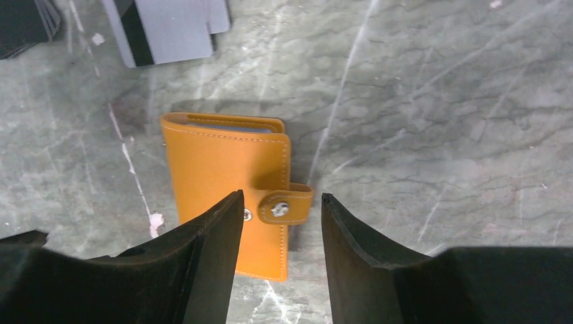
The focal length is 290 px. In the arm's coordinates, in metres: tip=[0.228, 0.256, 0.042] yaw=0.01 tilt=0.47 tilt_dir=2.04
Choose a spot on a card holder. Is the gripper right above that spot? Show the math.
Card holder: pixel (228, 150)
Spot straight below the gripper: (285, 187)
Offset right in the image: about -0.030 m
Offset up in the image: about 0.020 m
Image right, in the arm's axes = (cos(yaw), sin(yaw)) = (cos(0.01), sin(0.01)) = (1.000, 0.010)
Image up, in the arm's axes = (-sin(yaw), cos(yaw)) = (-0.010, 1.000)
Move = offset right * image right + offset up * image up = -0.030 * (1.000, 0.010) + 0.020 * (-0.010, 1.000) = (-0.030, 0.020) m
Goal = tip + move = (0.228, 0.256) + (-0.030, 0.020) = (0.198, 0.276) m
Length of the move = sqrt((-0.030)^2 + 0.020^2) = 0.036 m
Lined up (within 0.02 m)? 0.036 >= 0.02, so no
